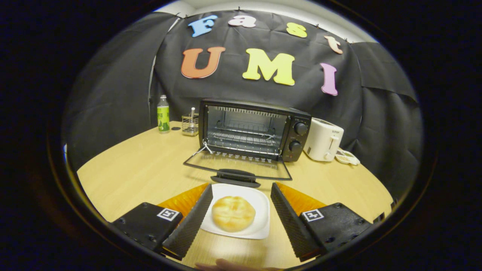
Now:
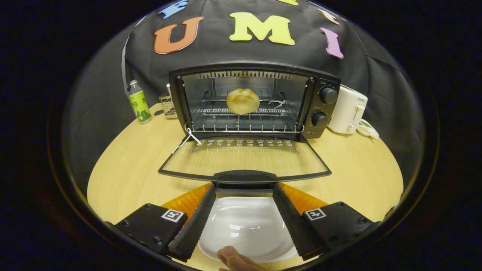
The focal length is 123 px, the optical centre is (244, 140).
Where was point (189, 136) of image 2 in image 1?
[205, 147]
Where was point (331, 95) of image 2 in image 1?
[301, 128]
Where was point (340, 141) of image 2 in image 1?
[318, 167]
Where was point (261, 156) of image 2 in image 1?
[250, 167]
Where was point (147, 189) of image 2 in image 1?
[161, 174]
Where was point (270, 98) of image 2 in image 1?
[264, 132]
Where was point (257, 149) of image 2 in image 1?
[248, 163]
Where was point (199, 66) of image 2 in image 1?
[220, 102]
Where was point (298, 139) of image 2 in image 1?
[276, 159]
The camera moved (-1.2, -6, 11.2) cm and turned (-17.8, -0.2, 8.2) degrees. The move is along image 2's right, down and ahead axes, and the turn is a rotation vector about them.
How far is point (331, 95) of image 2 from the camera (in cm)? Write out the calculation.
Same point in image 1: (301, 128)
Lens distortion: too large to triangulate
Depth by eye ≈ 17.3 cm
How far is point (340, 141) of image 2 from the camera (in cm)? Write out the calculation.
Same point in image 1: (318, 167)
Lens distortion: too large to triangulate
Depth by eye ≈ 29.4 cm
